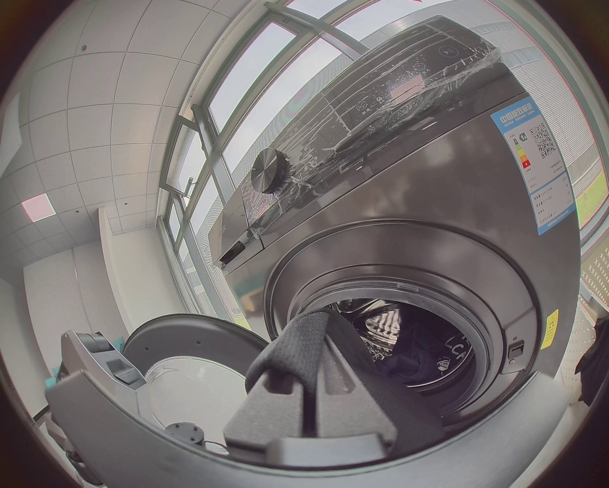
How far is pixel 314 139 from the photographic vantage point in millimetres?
158

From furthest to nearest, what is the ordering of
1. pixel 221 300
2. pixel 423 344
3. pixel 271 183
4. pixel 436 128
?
pixel 221 300 > pixel 423 344 > pixel 271 183 > pixel 436 128

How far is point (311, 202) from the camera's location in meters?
0.182

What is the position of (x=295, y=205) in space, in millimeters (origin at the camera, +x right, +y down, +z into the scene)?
(-11, -46, 193)

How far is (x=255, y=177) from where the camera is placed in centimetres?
20.8

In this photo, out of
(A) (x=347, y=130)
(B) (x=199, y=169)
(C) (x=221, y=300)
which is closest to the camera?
(A) (x=347, y=130)

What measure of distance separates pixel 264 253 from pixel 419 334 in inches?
17.50

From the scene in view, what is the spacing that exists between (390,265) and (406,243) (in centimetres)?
3.0

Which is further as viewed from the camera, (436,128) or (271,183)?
(271,183)

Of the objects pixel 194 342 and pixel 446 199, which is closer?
pixel 446 199

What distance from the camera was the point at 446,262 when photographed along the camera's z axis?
4.96 inches

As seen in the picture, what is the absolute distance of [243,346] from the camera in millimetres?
277

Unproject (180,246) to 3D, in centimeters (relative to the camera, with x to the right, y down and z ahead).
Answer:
(-268.1, 6.1, 300.9)

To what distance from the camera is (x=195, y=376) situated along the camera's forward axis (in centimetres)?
22.8

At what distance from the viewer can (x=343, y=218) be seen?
0.170 m

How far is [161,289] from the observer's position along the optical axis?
265.4cm

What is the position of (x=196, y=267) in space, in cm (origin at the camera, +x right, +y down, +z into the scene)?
(-170.5, 37.9, 229.4)

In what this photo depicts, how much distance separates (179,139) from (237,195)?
8.137 feet

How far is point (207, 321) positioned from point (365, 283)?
0.300 metres

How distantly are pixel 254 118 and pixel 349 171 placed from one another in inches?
60.41

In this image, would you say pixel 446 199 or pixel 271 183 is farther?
pixel 271 183

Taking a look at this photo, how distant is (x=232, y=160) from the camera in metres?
1.445

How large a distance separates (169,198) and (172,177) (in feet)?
2.855
